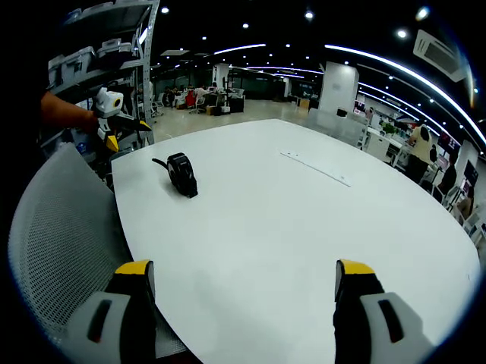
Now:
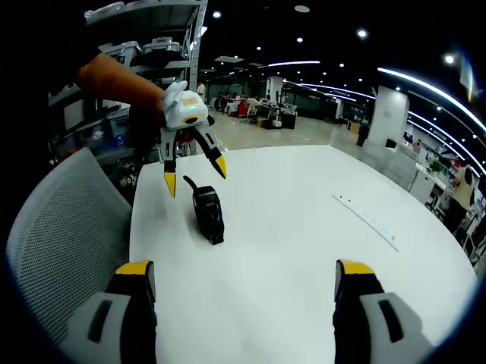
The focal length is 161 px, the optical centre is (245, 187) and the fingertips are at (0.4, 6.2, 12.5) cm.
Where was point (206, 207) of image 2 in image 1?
[180, 166]
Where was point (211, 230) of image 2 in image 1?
[186, 186]
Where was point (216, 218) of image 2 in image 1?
[189, 174]
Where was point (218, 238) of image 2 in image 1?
[193, 192]
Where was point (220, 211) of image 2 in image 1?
[191, 169]
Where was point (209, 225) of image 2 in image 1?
[183, 182]
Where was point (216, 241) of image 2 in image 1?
[192, 194]
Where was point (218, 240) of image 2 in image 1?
[193, 194]
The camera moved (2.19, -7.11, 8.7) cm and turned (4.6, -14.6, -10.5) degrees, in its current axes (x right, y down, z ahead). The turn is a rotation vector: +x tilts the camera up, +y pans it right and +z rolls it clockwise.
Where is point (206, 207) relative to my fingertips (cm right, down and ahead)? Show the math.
In image 1: (180, 166)
Lens distortion: too large to triangulate
Estimated depth: about 28.3 cm
Right of the camera: about -7.1 cm
Down from the camera: about 3.5 cm
From the fingertips = (right, down, depth) - fingertips = (-7.1, 3.5, 28.3) - (0.4, 6.2, 12.5) = (-7.5, -2.7, 15.8) cm
Is that point where the fingertips would close? no
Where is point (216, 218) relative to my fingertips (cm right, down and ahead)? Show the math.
In image 1: (189, 174)
Lens distortion: small
Without the rotation = (189, 174) rotated by (-4.6, 14.6, 10.5) degrees = (234, 181)
Disparity in y = 181 - 218 = -37 px
Pixels from centre = 181 - 187 = -6 px
Depth = (focal length * move down - pixels from centre * move ahead) / disparity = (161 * (-7.11) - (-6) * 8.7) / (-37) = (-1144.71 - (-52.2)) / (-37) = -1092.51 / (-37) = 29.5 cm
Right of the camera = (x - centre x) * depth / focal length = (216 - 245) * 29.5 / 161 = -5.3 cm
Down from the camera = (y - centre y) * depth / focal length = (218 - 187) * 29.5 / 161 = 5.7 cm
From the fingertips = (right, down, depth) - fingertips = (-5.3, 5.7, 29.5) - (0.4, 6.2, 12.5) = (-5.7, -0.5, 17.0) cm
Is that point where the fingertips would close? no
